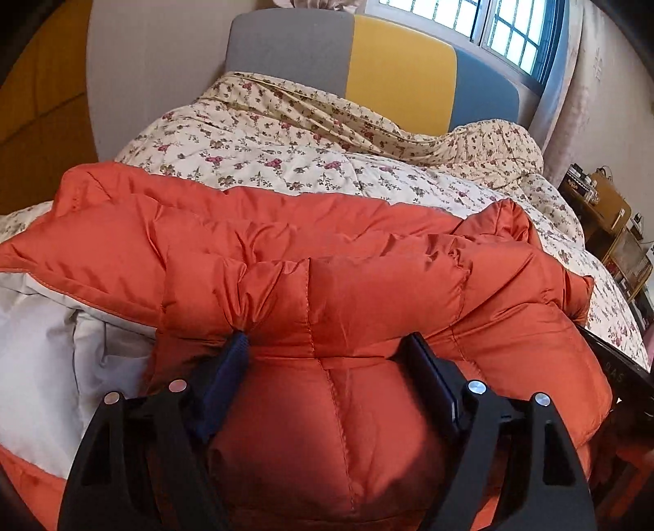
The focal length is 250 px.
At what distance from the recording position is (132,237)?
9.1 cm

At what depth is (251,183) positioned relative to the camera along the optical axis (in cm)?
33.0

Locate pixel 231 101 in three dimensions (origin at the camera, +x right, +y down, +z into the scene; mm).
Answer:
(-268, -483, 555)

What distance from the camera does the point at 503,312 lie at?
9.9cm

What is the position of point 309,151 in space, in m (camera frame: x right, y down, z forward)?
(-0.031, -0.218, 0.415)

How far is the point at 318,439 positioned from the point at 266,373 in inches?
1.30

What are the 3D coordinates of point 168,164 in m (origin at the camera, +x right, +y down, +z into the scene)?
(-0.237, -0.163, 0.298)

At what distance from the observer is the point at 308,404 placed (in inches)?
3.00

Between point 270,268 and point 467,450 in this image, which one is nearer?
point 467,450

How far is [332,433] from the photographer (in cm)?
6.7

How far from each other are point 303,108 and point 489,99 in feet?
2.32

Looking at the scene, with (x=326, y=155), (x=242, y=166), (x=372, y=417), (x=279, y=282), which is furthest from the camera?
(x=326, y=155)

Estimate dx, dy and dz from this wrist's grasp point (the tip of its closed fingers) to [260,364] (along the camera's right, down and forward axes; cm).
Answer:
(-2.6, 0.1, -3.9)

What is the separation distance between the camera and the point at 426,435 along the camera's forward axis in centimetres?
6.3

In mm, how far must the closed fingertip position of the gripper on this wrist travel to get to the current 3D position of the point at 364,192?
269

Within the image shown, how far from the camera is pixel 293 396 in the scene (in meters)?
0.08

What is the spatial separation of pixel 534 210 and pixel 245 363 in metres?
0.76

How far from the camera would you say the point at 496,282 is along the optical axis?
102 millimetres

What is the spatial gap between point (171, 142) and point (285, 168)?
0.21 meters

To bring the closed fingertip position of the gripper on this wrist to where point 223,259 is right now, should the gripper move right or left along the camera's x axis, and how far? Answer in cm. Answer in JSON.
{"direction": "left", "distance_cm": 4.2}

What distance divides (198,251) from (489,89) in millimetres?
1087

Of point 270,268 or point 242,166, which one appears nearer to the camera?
point 270,268

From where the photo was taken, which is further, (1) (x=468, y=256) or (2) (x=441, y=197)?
(2) (x=441, y=197)

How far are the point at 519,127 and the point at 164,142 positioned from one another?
3.816 feet

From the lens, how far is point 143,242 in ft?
0.31

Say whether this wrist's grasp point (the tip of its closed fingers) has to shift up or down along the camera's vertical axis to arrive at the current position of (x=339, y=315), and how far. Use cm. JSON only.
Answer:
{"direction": "up", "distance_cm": 2.0}

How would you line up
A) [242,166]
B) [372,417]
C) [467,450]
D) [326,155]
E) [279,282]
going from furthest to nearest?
1. [326,155]
2. [242,166]
3. [279,282]
4. [372,417]
5. [467,450]
